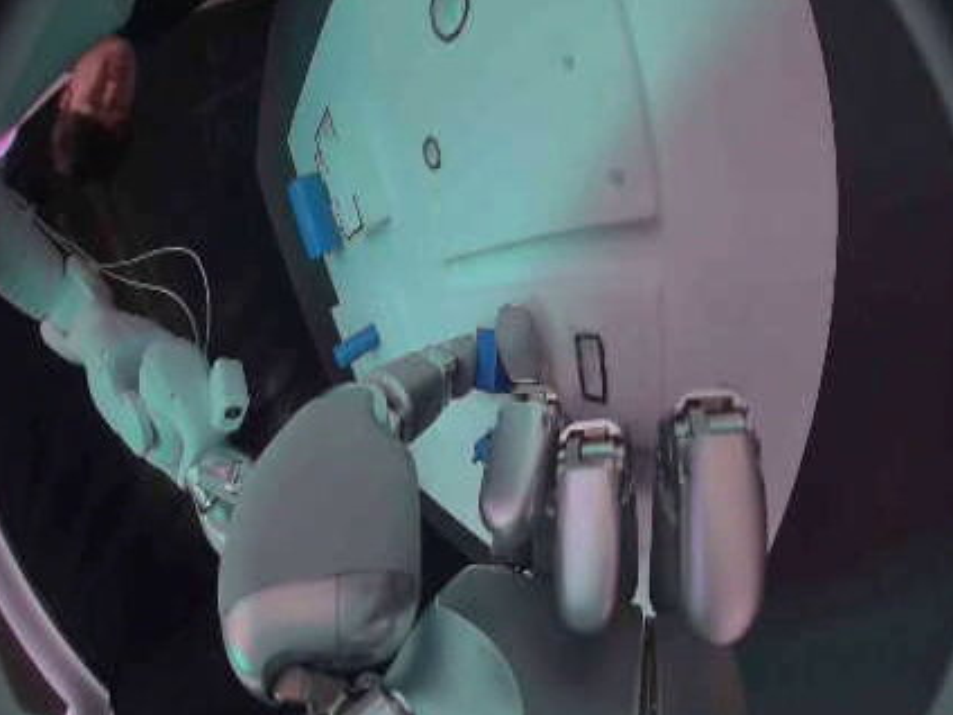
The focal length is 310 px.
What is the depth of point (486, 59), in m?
0.081
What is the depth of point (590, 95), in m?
0.067
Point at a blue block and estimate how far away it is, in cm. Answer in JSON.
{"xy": [309, 201], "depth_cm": 21.3}
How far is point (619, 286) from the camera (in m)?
0.092
